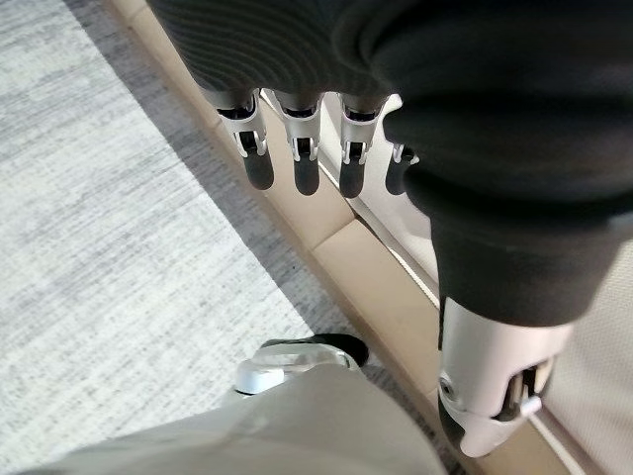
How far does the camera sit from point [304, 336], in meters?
0.579
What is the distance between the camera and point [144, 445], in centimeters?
17.8
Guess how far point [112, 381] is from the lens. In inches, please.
20.3
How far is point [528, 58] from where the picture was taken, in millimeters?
42
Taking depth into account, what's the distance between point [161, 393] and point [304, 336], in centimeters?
25.2
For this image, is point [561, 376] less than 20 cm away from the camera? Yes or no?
no
